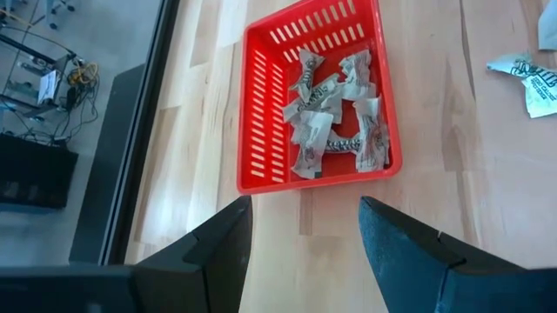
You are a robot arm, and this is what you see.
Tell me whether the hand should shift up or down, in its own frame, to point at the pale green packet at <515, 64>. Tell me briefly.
You'd move up.
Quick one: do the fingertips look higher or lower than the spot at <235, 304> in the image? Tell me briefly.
The fingertips are higher in the image.
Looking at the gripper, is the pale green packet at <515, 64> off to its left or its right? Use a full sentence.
The pale green packet at <515, 64> is positioned to the gripper's right.
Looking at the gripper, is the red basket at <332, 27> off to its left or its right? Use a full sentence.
The red basket at <332, 27> is positioned to the gripper's right.
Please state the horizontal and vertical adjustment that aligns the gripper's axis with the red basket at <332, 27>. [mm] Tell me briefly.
It's 33mm right and 79mm up in the gripper's frame.
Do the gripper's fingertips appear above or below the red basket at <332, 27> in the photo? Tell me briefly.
In the photo, the gripper's fingertips are below the red basket at <332, 27>.
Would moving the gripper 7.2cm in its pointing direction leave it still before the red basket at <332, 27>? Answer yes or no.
yes
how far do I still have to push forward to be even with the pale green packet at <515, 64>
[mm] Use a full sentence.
Along the tool axis, the pale green packet at <515, 64> sits beyond the tool tip by 89mm.
